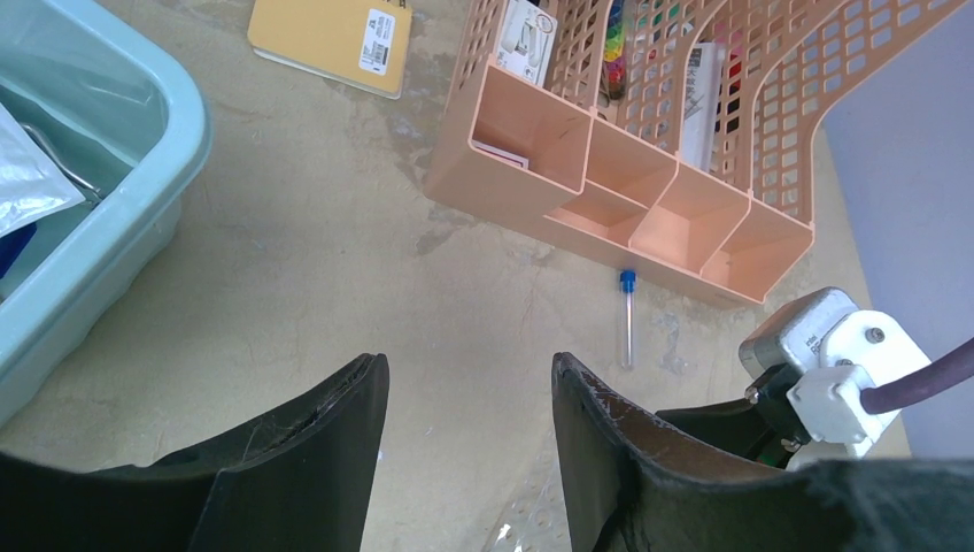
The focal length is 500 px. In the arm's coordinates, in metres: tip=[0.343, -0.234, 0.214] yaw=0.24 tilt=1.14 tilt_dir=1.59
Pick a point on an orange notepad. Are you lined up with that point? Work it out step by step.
Orange notepad: pixel (339, 39)
Going straight down, the gripper lands at: (349, 390)
Gap right in the image ≈ -0.028 m
Gap up in the image ≈ 0.246 m
Image right, in the arm's axes = (cos(yaw), sin(yaw)) = (cos(0.24), sin(0.24)) = (0.971, 0.238)
Image up, in the arm's axes = (-sin(yaw), cos(yaw)) = (-0.238, 0.971)
Move = gap right × image right + gap up × image up = -0.028 × (0.971, 0.238) + 0.246 × (-0.238, 0.971) = (-0.086, 0.232) m
Target = tip + move = (0.343, -0.234) + (-0.086, 0.232) = (0.257, -0.002) m
Length of the move = √((-0.086)² + 0.232²) = 0.247 m
Lined up (within 0.02 m)? 0.247 ≥ 0.02, so no
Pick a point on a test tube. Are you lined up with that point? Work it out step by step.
Test tube: pixel (627, 278)
Going straight down, the gripper lands at: (349, 390)
Gap right in the image ≈ 0.228 m
Gap up in the image ≈ 0.099 m
Image right, in the arm's axes = (cos(yaw), sin(yaw)) = (cos(0.24), sin(0.24)) = (0.971, 0.238)
Image up, in the arm's axes = (-sin(yaw), cos(yaw)) = (-0.238, 0.971)
Move = gap right × image right + gap up × image up = 0.228 × (0.971, 0.238) + 0.099 × (-0.238, 0.971) = (0.198, 0.150) m
Target = tip + move = (0.343, -0.234) + (0.198, 0.150) = (0.541, -0.084) m
Length of the move = √(0.198² + 0.150²) = 0.248 m
Lined up (within 0.02 m)? 0.248 ≥ 0.02, so no
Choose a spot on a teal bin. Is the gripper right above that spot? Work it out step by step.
Teal bin: pixel (95, 86)
Going straight down, the gripper lands at: (349, 390)
Gap right in the image ≈ -0.133 m
Gap up in the image ≈ 0.121 m
Image right, in the arm's axes = (cos(yaw), sin(yaw)) = (cos(0.24), sin(0.24)) = (0.971, 0.238)
Image up, in the arm's axes = (-sin(yaw), cos(yaw)) = (-0.238, 0.971)
Move = gap right × image right + gap up × image up = -0.133 × (0.971, 0.238) + 0.121 × (-0.238, 0.971) = (-0.158, 0.086) m
Target = tip + move = (0.343, -0.234) + (-0.158, 0.086) = (0.185, -0.148) m
Length of the move = √((-0.158)² + 0.086²) = 0.180 m
Lined up (within 0.02 m)? 0.180 ≥ 0.02, so no
